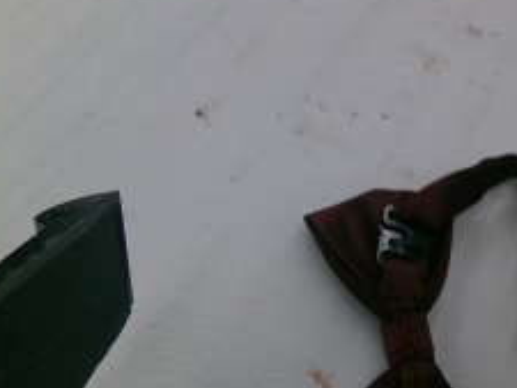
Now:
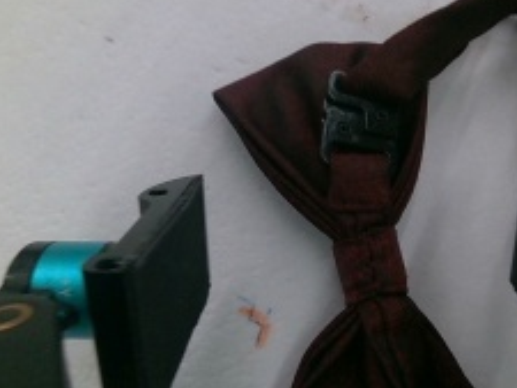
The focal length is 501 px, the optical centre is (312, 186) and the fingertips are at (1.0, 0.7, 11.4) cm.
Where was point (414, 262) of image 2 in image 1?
[440, 342]
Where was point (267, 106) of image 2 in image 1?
[340, 227]
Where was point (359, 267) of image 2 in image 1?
[399, 337]
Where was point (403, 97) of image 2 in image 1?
[434, 226]
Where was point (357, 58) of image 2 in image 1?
[403, 199]
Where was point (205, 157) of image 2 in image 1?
[293, 261]
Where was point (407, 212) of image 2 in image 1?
[436, 306]
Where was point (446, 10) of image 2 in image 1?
[465, 171]
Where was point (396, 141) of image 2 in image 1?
[429, 255]
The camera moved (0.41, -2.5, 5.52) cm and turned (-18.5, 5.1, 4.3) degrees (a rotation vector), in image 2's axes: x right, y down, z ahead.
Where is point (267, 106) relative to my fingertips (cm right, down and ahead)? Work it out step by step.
Match in image 1: (340, 227)
Lens distortion: small
Without the rotation = (340, 227) rotated by (18.5, -5.1, -4.3) degrees = (292, 62)
Shift in y = 62 - 106 = -44 px
Pixels from centre = 62 - 186 = -124 px
Depth = (focal length · move down - pixels from centre · move ahead) / shift = (501 · (-2.5) - (-124) · 5.52) / (-44) = (-1252.5 - (-684.48)) / (-44) = -568.02 / (-44) = 12.9 cm
Right of the camera = (x - centre x) · depth / focal length = (267 - 312) · 12.9 / 501 = -1.2 cm
Down from the camera = (y - centre y) · depth / focal length = (106 - 186) · 12.9 / 501 = -2.1 cm
From the fingertips = (right, down, depth) - fingertips = (-1.2, -2.1, 12.9) - (1.0, 0.7, 11.4) = (-2.2, -2.8, 1.5) cm
If I closed now, would that point be between the fingertips? no
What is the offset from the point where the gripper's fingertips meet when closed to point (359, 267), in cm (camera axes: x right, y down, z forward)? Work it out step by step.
Match in image 1: (399, 337)
Lens distortion: small
Without the rotation = (399, 337) rotated by (18.5, -5.1, -4.3) degrees = (355, 165)
Shift in y = 165 - 267 = -102 px
Pixels from centre = 165 - 186 = -21 px
Depth = (focal length · move down - pixels from centre · move ahead) / shift = (501 · (-2.5) - (-21) · 5.52) / (-102) = (-1252.5 - (-115.92)) / (-102) = -1136.58 / (-102) = 11.1 cm
Right of the camera = (x - centre x) · depth / focal length = (359 - 312) · 11.1 / 501 = 1.0 cm
Down from the camera = (y - centre y) · depth / focal length = (267 - 186) · 11.1 / 501 = 1.8 cm
From the fingertips = (right, down, depth) - fingertips = (1.0, 1.8, 11.1) - (1.0, 0.7, 11.4) = (0.0, 1.1, -0.3) cm
If I closed now, would that point be between the fingertips? yes
